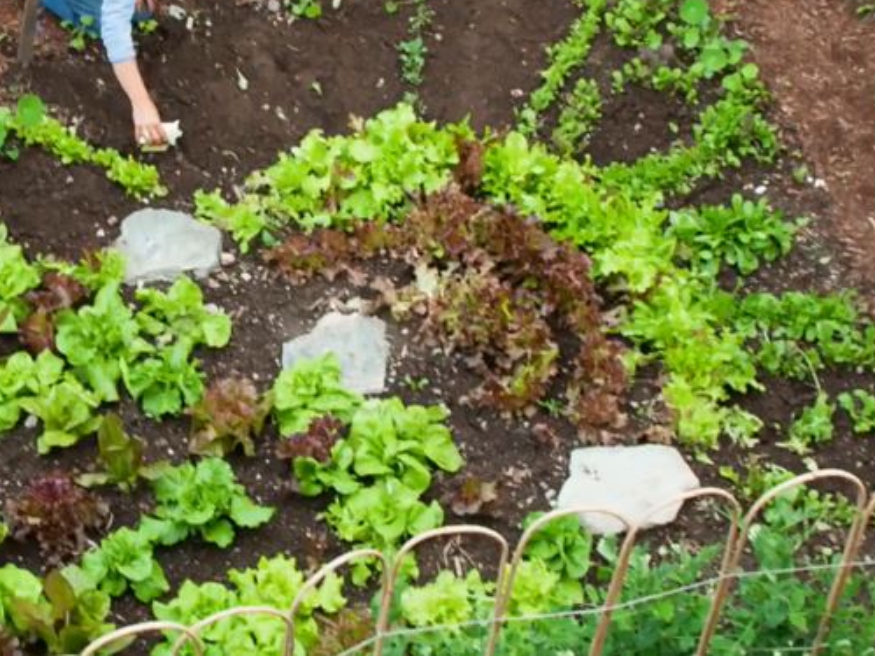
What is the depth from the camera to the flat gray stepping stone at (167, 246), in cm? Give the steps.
Edges: (113, 246), (222, 246)
True span across the line of sight ≈ 37.6 cm
Span in pixels = 222 - 113 = 109 px
Focal length ≈ 1610 px
Depth = focal length · true span / span in pixels = 1610 · 37.6 / 109 = 555.4 cm
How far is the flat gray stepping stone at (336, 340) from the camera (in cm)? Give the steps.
Edges: (281, 353), (390, 353)
True span across the line of sight ≈ 35.4 cm
Span in pixels = 390 - 281 = 109 px
Depth = focal length · true span / span in pixels = 1610 · 35.4 / 109 = 522.9 cm
